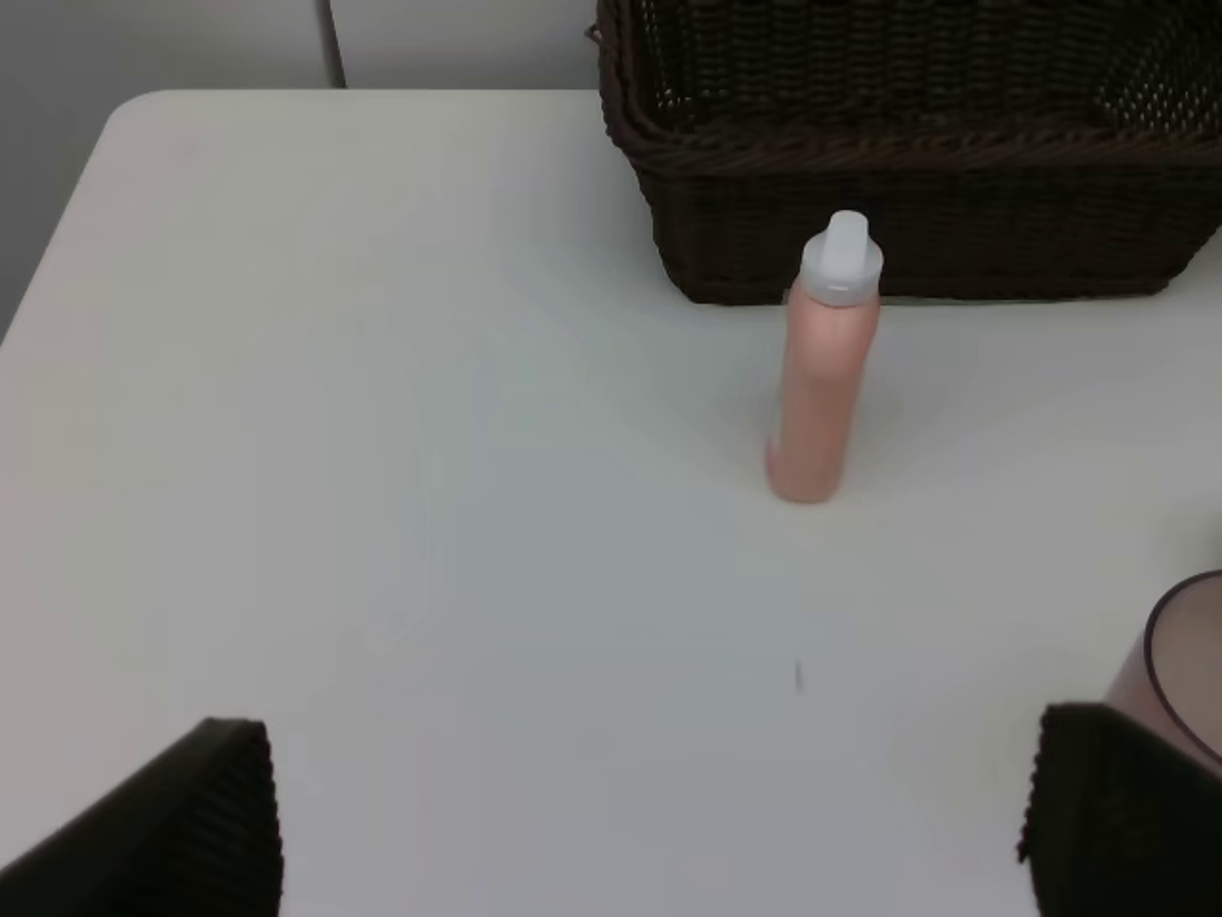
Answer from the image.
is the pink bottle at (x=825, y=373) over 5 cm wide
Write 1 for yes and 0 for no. 0
